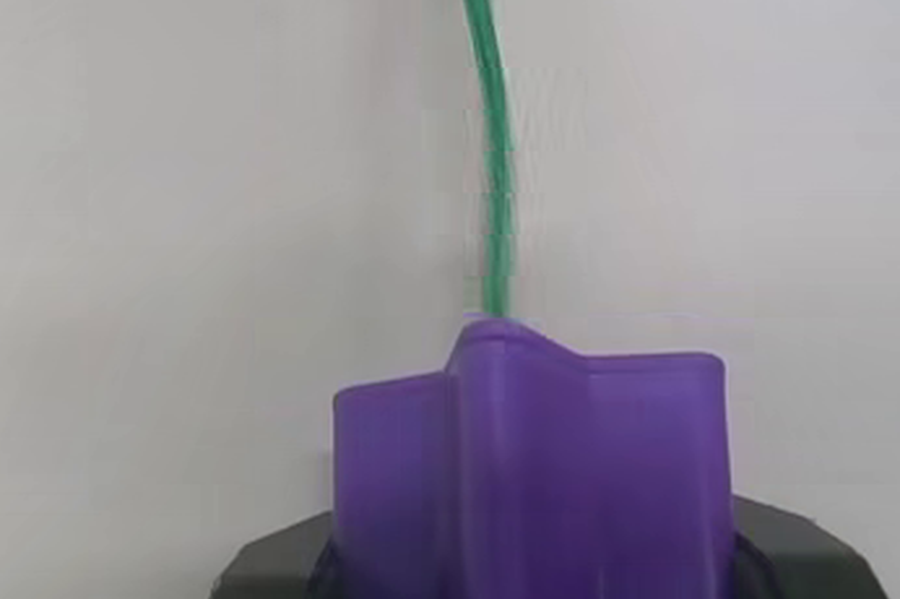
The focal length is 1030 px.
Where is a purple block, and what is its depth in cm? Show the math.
Pixel: (534, 501)
Opposite edges: (336, 524), (732, 524)
Apparent span = 732 - 336 = 396 px
True span: about 3.1 cm
Distance from the camera = focal length * true span / apparent span = 1030 * 3.1 / 396 = 8.1 cm
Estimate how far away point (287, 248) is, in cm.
11.2
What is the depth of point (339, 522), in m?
0.084
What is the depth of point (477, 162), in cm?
11.2
